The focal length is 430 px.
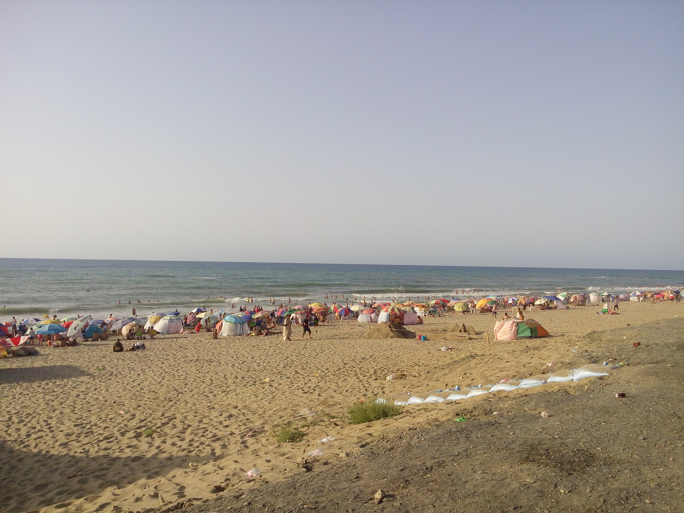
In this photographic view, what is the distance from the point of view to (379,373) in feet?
44.7

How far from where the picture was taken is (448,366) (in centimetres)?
1287

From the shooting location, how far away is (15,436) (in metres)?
8.83

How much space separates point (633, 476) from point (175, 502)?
17.2ft

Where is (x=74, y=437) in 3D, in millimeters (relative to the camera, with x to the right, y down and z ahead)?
(-5361, 3630, 8695)

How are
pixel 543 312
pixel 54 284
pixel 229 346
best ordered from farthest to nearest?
pixel 54 284
pixel 543 312
pixel 229 346

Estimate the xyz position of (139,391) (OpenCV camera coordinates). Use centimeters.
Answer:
(-566, 379, 1213)

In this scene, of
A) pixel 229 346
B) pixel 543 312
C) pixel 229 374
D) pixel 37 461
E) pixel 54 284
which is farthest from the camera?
pixel 54 284

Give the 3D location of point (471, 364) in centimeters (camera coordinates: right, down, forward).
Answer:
(362, 301, 1215)

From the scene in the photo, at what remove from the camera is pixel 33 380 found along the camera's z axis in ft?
44.7

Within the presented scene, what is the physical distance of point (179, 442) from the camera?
8.19 meters

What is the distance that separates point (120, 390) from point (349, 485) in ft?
32.7

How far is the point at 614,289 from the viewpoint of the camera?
68.9 m

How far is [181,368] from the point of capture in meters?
15.2

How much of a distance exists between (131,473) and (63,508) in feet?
3.82

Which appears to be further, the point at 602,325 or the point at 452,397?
the point at 602,325

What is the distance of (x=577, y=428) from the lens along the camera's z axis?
5645mm

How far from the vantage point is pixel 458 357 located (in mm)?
15047

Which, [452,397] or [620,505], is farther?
[452,397]

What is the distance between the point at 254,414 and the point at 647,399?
738 cm

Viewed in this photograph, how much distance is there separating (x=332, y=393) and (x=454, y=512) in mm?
7549

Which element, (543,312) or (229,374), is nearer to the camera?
(229,374)

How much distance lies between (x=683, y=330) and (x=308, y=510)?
12069 mm
